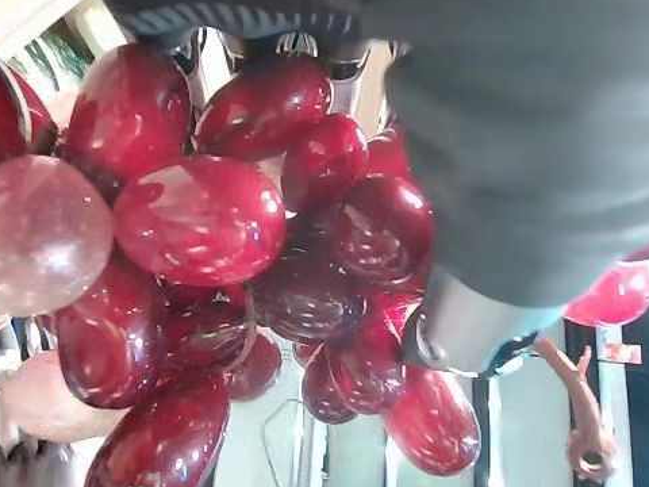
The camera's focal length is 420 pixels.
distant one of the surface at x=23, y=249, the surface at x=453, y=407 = The surface at x=453, y=407.
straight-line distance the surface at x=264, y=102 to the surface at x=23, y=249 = 2 inches.
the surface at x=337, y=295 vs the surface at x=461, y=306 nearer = The surface at x=461, y=306.
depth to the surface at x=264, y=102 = 4 inches.
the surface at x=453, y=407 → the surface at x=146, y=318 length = 3 inches.
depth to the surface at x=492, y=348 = 3 inches.
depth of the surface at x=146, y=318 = 3 inches.
